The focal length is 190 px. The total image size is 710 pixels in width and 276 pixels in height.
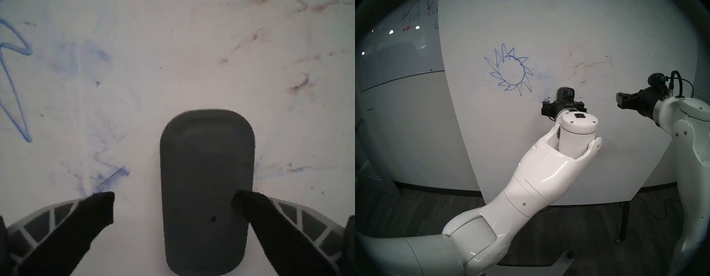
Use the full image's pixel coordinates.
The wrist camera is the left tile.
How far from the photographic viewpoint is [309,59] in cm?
12.7

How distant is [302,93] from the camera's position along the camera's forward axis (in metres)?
0.13

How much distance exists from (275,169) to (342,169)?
0.07 meters

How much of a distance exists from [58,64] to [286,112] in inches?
6.41

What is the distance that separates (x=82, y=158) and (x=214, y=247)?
0.11 m

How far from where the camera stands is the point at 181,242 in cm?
12.4

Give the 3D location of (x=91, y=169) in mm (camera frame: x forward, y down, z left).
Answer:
(137, 23, 63)

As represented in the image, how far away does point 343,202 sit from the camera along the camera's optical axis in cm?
15.2

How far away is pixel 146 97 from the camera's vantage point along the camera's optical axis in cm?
12.9

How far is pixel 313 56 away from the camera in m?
0.13

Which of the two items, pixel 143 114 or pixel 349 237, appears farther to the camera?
pixel 143 114

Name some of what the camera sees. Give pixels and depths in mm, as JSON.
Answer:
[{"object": "eraser", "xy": [207, 196], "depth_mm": 119}]

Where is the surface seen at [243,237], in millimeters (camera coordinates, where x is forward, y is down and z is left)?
(129, 70, -47)

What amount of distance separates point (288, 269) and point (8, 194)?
0.20 m

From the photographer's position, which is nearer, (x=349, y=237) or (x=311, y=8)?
(x=349, y=237)

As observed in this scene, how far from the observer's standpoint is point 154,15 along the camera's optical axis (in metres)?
0.12

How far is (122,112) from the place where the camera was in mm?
130

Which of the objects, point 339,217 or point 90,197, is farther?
point 339,217
